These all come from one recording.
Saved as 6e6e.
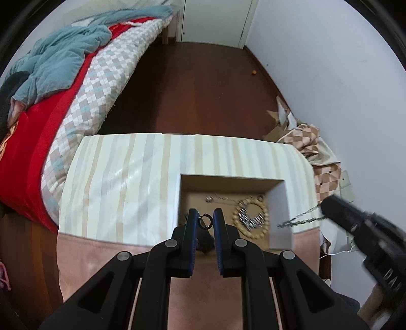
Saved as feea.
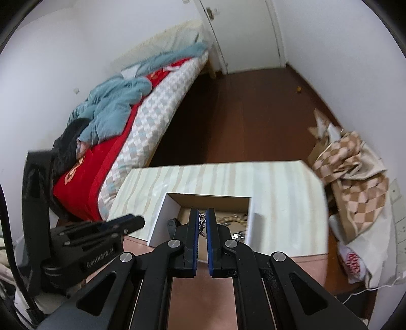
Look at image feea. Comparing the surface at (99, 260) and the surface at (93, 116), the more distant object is the surface at (93, 116).
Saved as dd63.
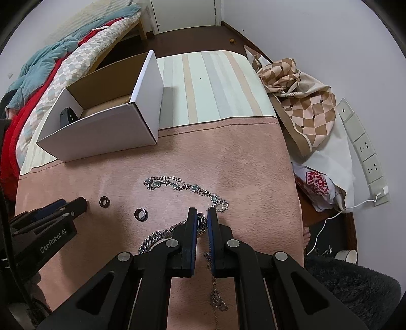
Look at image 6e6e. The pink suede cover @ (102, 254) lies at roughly 20.6 centimetres from the camera.
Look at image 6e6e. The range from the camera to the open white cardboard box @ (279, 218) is 24.2 centimetres.
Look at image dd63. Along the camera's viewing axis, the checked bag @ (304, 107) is 48.8 centimetres out.
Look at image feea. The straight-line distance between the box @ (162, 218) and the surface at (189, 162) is 80.1 centimetres.
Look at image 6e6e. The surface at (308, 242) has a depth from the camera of 26.8 centimetres.
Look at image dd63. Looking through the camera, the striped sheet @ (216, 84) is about 21.5 centimetres away.
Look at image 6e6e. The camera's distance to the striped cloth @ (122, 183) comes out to 26.7 centimetres.
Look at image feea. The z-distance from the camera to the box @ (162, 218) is 30.9 centimetres.
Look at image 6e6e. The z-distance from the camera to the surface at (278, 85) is 115.4 centimetres.
